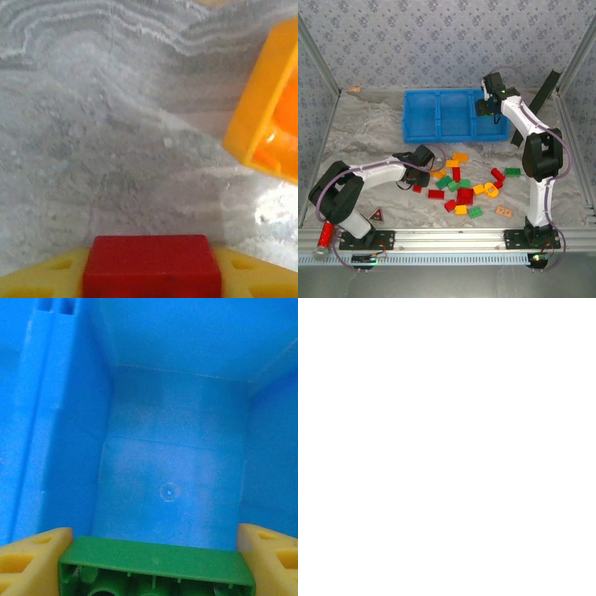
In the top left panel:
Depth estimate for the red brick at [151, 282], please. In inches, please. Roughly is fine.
3 in.
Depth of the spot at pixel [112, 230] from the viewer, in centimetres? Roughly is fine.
9 cm.
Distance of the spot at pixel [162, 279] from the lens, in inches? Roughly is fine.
3 in.
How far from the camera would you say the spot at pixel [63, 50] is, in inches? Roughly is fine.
3 in.
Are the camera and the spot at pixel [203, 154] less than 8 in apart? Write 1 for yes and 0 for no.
1
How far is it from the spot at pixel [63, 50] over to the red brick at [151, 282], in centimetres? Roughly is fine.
6 cm.
